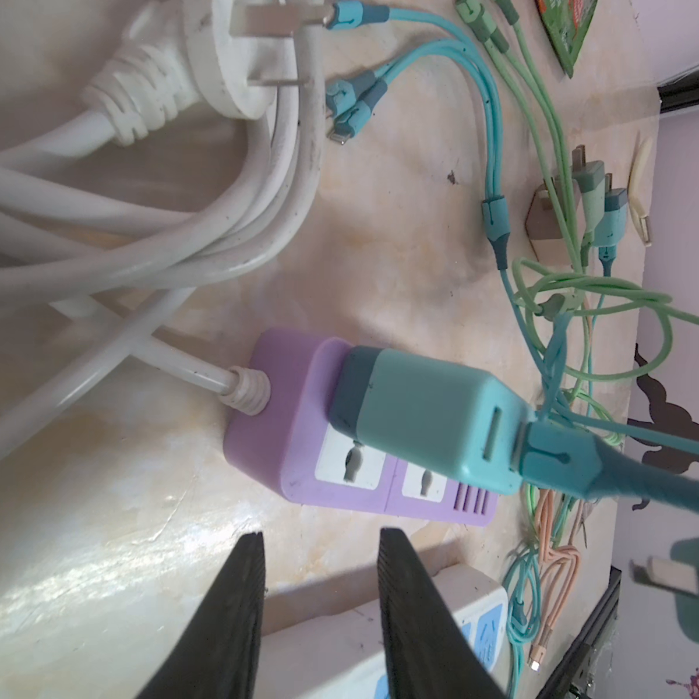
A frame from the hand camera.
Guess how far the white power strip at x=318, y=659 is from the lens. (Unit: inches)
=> 5.6 in
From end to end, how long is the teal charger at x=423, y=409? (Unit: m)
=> 0.050 m
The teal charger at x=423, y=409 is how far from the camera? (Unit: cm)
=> 9.7 cm
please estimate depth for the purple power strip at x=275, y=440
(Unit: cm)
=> 11.4 cm
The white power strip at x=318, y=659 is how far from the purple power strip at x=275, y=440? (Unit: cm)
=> 8.8 cm
